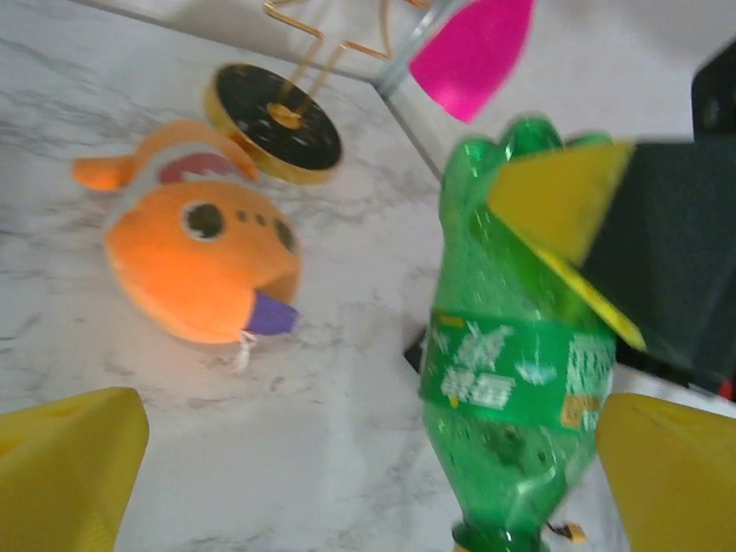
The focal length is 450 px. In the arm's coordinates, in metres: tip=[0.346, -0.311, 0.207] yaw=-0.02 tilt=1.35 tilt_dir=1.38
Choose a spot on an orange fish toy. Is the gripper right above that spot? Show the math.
Orange fish toy: at (196, 259)
Spot straight below the gripper: below the image
Error right in the image ≈ -0.031 m
Error up in the image ≈ 0.118 m
Image right, in the arm's axes = (cos(yaw), sin(yaw)) = (cos(-0.02), sin(-0.02)) = (1.000, -0.020)
Image up, in the arm's axes = (-sin(yaw), cos(yaw)) = (0.020, 1.000)
Move = error right × image right + error up × image up = -0.031 × (1.000, -0.020) + 0.118 × (0.020, 1.000) = (-0.029, 0.119) m
Goal = tip + move = (0.346, -0.311) + (-0.029, 0.119) = (0.317, -0.192) m
Length of the move = √((-0.029)² + 0.119²) = 0.122 m
Lined up (within 0.02 m)? 0.122 ≥ 0.02, so no
